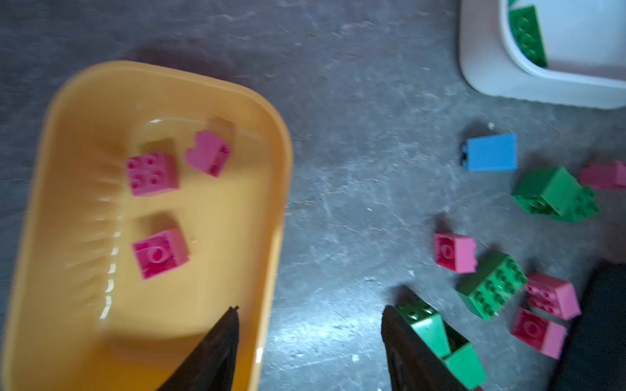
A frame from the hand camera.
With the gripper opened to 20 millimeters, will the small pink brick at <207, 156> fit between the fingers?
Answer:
no
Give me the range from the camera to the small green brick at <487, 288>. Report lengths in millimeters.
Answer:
231 millimeters
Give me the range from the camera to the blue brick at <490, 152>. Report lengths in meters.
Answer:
0.227 meters
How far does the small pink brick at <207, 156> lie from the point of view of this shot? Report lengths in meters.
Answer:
0.186 meters
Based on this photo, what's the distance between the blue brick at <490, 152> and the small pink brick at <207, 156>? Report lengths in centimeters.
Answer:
27.7 centimeters
